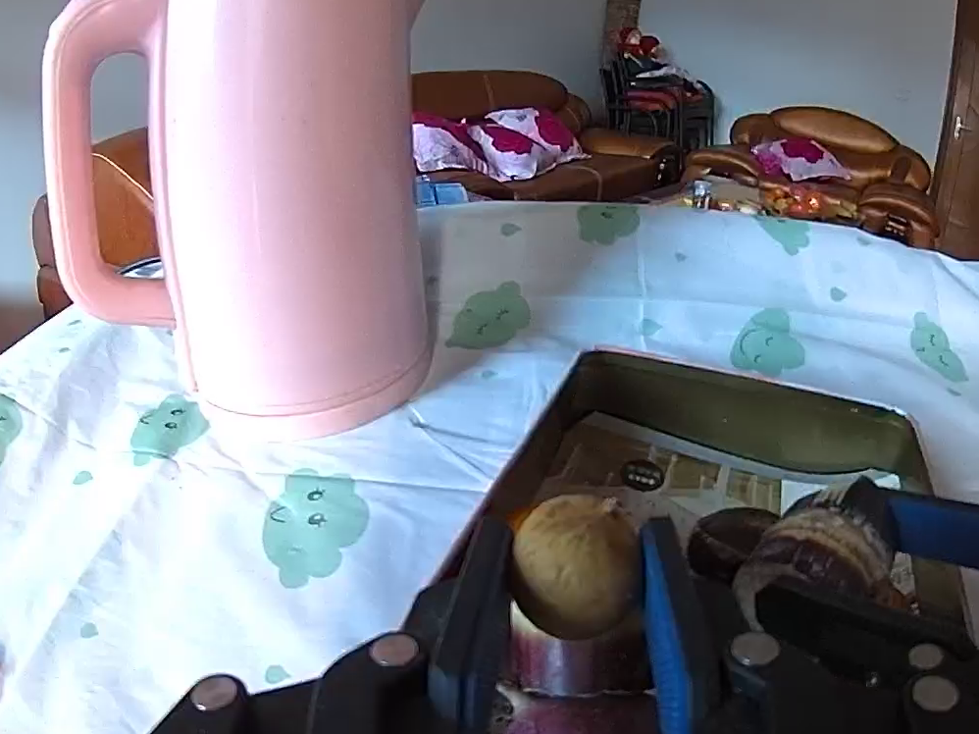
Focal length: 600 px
**Let me know whether the pale round fruit at [579, 556] exceeds 1 cm in width. (Y/N)**
Y

**Is the kettle at [274, 43] or is the pale round fruit at [579, 556] the farther one from the camera?**
the kettle

**What's the as-the-crow-flies distance from the kettle at [274, 43] to the pale round fruit at [579, 556]?**
roughly 22.1 cm

